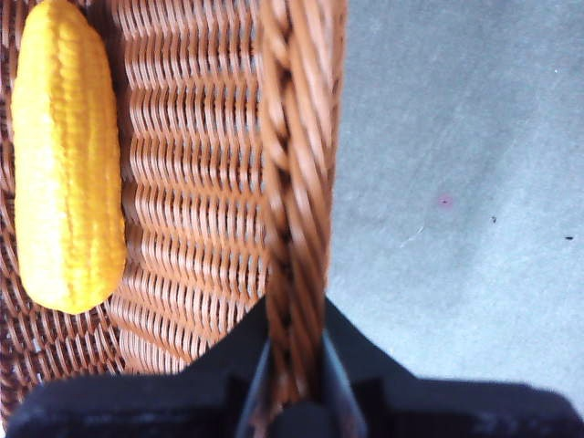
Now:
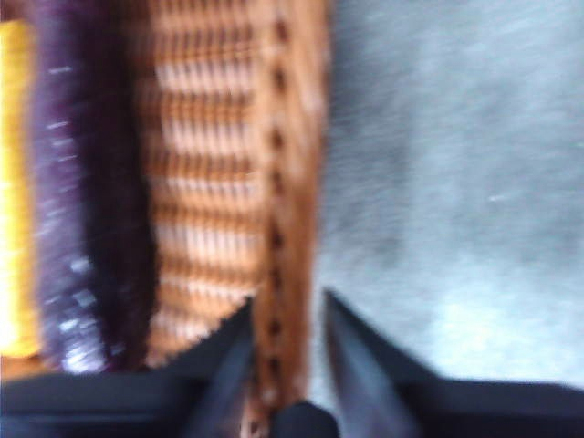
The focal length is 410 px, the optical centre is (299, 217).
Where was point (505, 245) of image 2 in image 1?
[556, 95]
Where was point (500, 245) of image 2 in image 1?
[554, 95]
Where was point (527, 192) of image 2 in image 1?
[570, 73]
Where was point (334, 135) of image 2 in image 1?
[490, 31]
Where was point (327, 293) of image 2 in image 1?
on the gripper
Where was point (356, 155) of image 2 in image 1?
[499, 43]
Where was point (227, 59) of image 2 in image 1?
out of view
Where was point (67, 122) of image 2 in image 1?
out of view
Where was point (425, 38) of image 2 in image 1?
out of view
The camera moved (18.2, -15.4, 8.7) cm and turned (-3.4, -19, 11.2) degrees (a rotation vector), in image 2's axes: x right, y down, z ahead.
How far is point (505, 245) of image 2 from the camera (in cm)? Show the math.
Same point in image 1: (556, 95)
Lens distortion: small
Without the rotation = (556, 95) rotated by (3.4, 19, -11.2) degrees = (770, -61)
Shift in y = -61 - 245 = -306 px
Pixels from centre = -61 - 217 = -278 px
Depth = (focal length * move down - pixels from centre * move ahead) / shift = (410 * (-15.4) - (-278) * 8.7) / (-306) = (-6314 - (-2418.6)) / (-306) = -3895.4 / (-306) = 12.7 cm
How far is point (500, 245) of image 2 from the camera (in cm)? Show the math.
Same point in image 1: (554, 95)
Lens distortion: small
Without the rotation = (554, 95) rotated by (3.4, 19, -11.2) degrees = (767, -60)
Shift in y = -60 - 245 = -305 px
Pixels from centre = -60 - 217 = -277 px
Depth = (focal length * move down - pixels from centre * move ahead) / shift = (410 * (-15.4) - (-277) * 8.7) / (-305) = (-6314 - (-2409.9)) / (-305) = -3904.1 / (-305) = 12.8 cm
